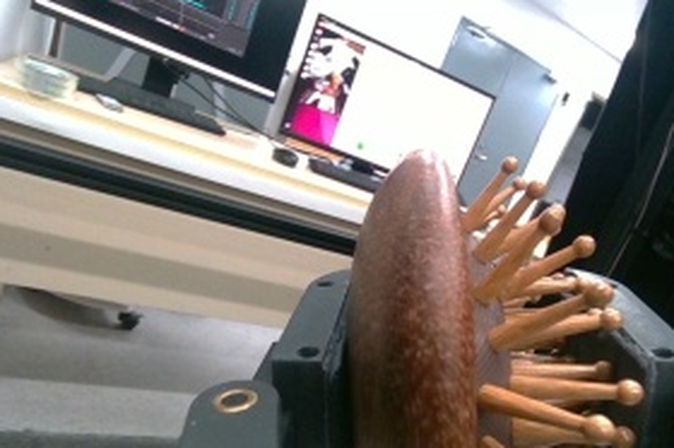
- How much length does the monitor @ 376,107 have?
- 0.61 m
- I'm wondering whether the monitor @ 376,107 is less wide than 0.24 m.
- no
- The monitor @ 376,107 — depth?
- 1.60 m
